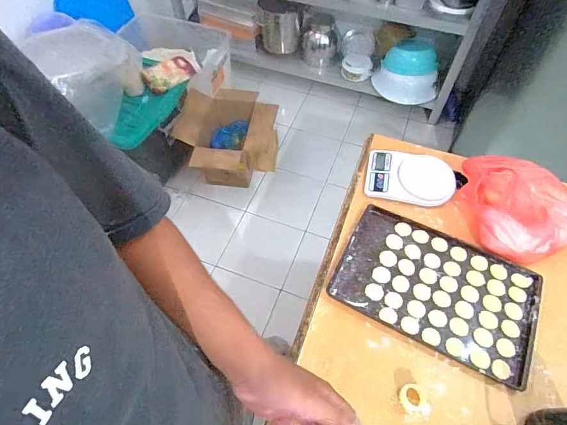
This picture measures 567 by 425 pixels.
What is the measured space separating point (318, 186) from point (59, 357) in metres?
1.667

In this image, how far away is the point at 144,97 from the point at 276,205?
74.6 centimetres

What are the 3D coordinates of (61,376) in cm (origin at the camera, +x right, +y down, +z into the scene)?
(-11.5, 8.5, 18.8)

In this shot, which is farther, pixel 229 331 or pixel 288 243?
pixel 288 243

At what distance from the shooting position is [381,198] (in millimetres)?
845

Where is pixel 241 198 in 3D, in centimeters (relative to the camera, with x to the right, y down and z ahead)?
(-20.4, -7.0, 177.2)

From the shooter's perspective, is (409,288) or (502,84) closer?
(409,288)

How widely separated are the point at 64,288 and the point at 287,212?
1549 mm

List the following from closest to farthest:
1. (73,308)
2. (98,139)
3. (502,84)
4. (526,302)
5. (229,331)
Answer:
1. (73,308)
2. (98,139)
3. (229,331)
4. (526,302)
5. (502,84)

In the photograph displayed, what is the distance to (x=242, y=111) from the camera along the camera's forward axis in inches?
69.05

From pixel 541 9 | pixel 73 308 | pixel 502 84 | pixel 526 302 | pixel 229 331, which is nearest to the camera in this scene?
pixel 73 308

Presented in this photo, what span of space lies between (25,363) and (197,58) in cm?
211.2

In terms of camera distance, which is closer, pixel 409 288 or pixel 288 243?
pixel 409 288

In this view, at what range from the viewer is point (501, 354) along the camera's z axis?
2.183 ft

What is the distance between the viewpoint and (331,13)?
1.951m

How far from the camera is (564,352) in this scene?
69.1 centimetres

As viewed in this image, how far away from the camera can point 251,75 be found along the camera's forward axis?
7.239ft

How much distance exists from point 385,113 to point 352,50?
0.452 metres

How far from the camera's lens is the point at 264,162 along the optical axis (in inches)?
71.42

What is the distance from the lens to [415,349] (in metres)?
0.665

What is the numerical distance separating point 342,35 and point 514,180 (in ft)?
5.832

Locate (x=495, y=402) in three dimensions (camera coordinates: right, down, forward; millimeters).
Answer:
(364, 326, 624)

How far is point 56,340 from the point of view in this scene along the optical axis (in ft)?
0.615
